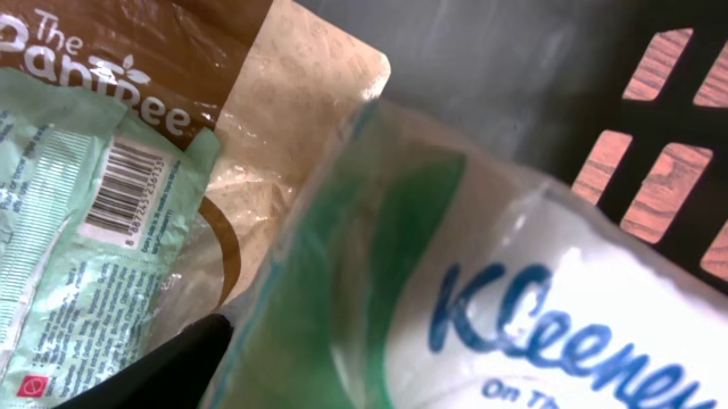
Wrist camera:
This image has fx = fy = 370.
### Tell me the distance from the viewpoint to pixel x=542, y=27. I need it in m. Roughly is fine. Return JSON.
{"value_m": 0.13}

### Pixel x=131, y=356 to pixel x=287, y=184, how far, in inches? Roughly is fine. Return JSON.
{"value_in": 3}

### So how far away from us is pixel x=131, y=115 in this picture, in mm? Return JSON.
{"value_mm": 111}

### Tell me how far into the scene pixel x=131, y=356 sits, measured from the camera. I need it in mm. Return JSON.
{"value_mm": 107}

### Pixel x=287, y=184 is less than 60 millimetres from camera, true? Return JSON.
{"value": false}

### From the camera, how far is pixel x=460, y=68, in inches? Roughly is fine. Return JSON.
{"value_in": 5}

